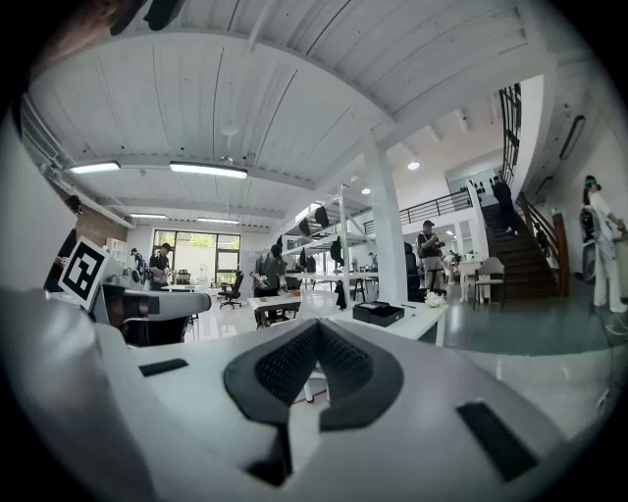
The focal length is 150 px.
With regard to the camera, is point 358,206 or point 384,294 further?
point 358,206

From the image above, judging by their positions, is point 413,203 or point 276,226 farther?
point 413,203

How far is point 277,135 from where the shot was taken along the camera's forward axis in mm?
1685

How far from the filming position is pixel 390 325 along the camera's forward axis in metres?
0.755

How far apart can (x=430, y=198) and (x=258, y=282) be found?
673.4 centimetres

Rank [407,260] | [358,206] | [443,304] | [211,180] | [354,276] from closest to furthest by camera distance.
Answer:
[443,304]
[354,276]
[358,206]
[407,260]
[211,180]

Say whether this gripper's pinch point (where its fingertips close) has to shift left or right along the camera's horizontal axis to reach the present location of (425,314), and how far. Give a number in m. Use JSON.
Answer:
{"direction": "right", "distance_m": 0.725}

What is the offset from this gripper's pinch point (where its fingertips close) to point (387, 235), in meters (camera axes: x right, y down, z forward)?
(0.723, -0.174, 1.348)

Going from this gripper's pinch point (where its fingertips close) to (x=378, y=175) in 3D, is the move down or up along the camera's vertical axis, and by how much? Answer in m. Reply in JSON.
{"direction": "up", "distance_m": 0.896}

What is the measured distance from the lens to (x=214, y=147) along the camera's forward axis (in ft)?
5.520

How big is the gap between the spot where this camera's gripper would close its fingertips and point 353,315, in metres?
0.949

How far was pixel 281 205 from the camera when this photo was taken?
396.2 cm

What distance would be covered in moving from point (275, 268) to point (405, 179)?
6.510m

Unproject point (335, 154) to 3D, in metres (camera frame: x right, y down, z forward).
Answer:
(0.266, -1.496, 2.132)

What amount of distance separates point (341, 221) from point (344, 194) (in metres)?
0.308

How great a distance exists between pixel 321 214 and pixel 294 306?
1.298 meters

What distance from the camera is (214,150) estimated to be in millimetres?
1739

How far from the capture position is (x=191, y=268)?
13.804 ft

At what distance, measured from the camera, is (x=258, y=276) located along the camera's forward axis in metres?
2.223

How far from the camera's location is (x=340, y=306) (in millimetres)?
1306

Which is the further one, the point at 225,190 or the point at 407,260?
the point at 225,190

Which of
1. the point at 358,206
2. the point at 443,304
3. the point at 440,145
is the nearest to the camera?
the point at 443,304

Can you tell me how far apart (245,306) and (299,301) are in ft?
9.185

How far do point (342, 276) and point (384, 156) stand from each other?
158.8cm

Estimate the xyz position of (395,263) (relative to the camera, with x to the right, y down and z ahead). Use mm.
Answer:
(776, 159, 1374)

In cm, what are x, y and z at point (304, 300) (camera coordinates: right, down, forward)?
(-14.5, 55.9, 149.1)

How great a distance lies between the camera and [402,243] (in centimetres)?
149.6
